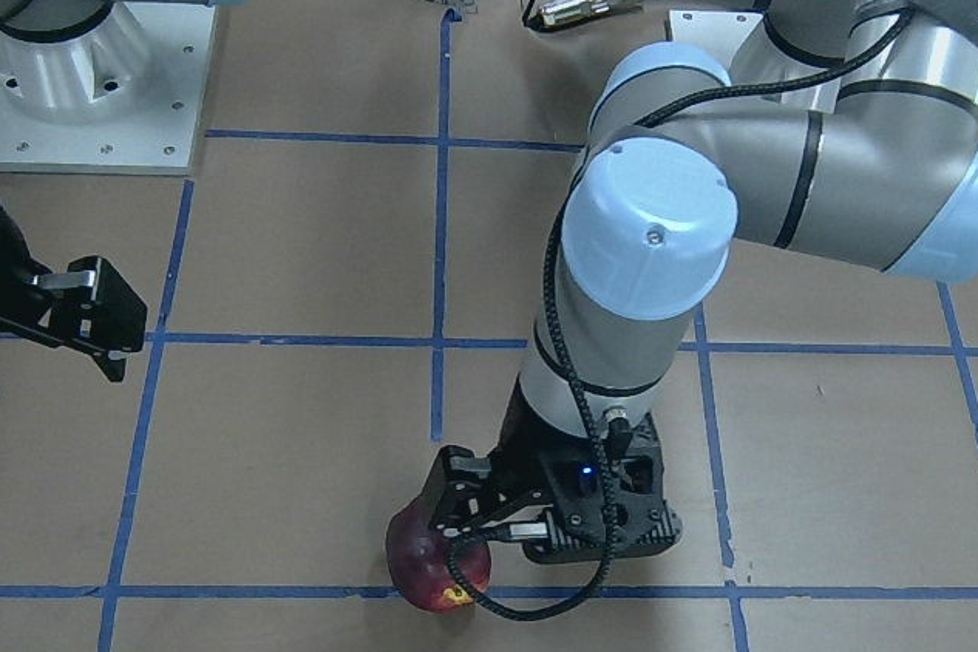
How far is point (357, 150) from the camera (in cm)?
108.4
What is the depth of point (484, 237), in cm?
103.3
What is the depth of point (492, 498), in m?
0.678
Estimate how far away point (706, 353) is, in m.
0.981
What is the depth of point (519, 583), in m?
0.861
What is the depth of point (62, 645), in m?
0.817
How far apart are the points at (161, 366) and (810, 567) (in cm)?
58.1
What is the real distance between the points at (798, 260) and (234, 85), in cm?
60.1
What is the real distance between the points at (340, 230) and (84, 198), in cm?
24.9
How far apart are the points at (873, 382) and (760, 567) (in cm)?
22.3
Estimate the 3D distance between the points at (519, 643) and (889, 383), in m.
0.417
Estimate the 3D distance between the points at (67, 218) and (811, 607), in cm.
76.9
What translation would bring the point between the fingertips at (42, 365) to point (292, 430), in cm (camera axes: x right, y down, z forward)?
9.0, 3.8, 27.7
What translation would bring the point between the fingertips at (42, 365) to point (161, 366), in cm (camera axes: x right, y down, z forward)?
-3.2, -1.8, 30.7
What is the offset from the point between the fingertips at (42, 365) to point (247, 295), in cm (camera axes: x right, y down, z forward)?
3.4, -8.5, 34.9
